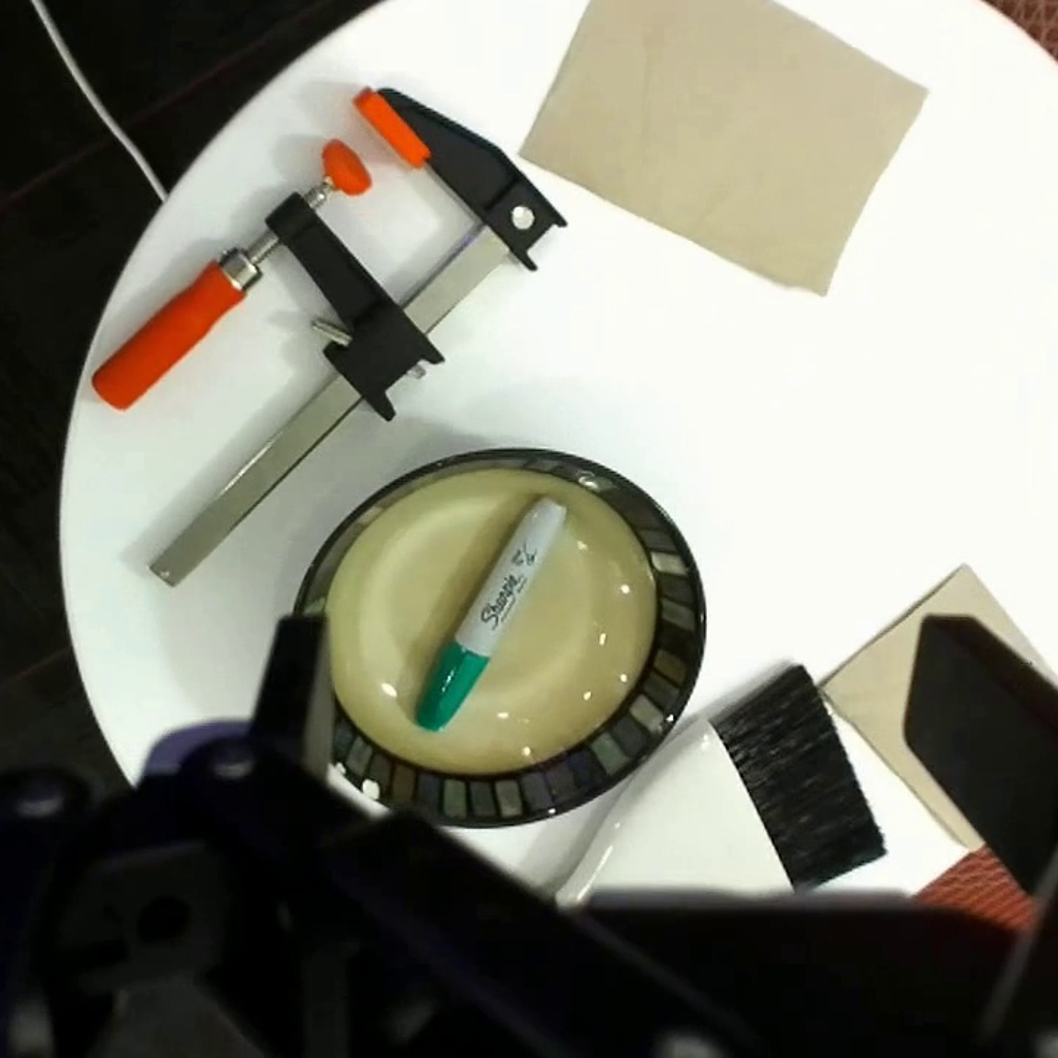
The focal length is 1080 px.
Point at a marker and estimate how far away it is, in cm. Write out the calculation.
Pixel: (468, 651)
Edge pixels: (425, 726), (552, 499)
Size in the image = √((552 − 425)² + (726 − 499)²) = 260 px
True size ≈ 13.0 cm
Depth = focal length × true size ÷ size in the image = 1080 × 13.0 ÷ 260 = 54.0 cm
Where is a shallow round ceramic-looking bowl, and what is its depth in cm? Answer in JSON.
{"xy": [565, 717], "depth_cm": 56.5}
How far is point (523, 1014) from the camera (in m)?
0.073
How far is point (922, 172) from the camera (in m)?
0.507
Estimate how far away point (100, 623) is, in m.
0.539
